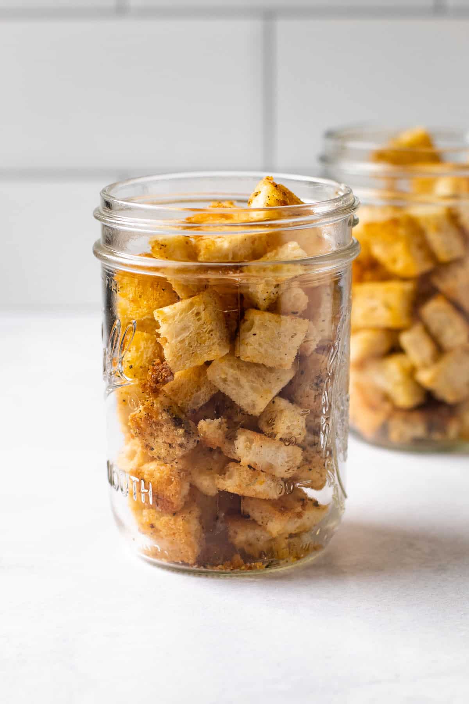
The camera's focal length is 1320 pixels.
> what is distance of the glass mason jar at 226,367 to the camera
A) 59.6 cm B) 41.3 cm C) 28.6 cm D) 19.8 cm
B
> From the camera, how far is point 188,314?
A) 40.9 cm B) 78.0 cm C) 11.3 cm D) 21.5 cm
A
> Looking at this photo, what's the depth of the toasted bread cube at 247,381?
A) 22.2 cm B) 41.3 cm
B
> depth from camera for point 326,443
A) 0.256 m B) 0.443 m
B
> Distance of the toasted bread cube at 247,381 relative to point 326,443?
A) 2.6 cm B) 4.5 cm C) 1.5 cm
B
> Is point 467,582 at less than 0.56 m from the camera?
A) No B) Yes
B
